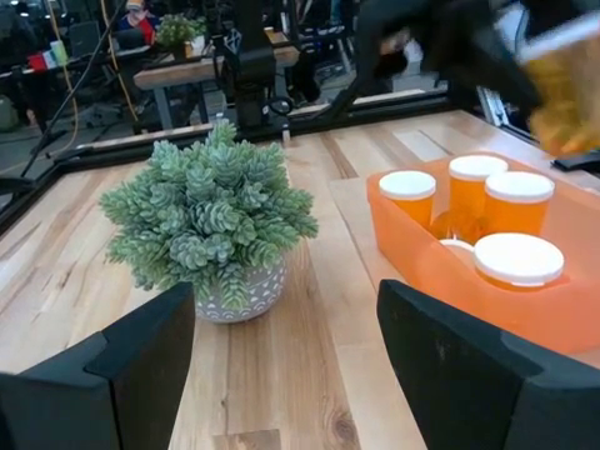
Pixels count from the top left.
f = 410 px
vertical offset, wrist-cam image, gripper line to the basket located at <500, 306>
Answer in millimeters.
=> Down: 64 millimetres
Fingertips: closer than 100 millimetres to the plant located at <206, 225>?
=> No
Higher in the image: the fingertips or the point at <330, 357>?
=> The fingertips
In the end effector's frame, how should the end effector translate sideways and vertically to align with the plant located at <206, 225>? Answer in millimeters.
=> Left: 40 millimetres, down: 30 millimetres
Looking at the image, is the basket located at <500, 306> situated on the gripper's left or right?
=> Right
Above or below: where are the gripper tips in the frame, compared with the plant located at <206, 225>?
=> Below
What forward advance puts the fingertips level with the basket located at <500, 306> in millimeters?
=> ~104 millimetres
